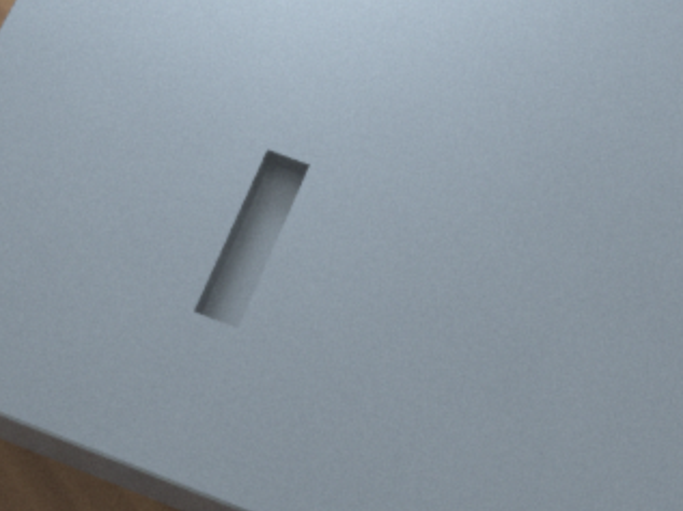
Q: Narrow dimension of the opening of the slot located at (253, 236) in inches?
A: 0.3 inches
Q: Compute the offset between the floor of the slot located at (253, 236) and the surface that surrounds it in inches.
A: 0.2 inches
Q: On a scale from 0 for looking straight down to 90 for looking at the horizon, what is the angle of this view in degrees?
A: 18°
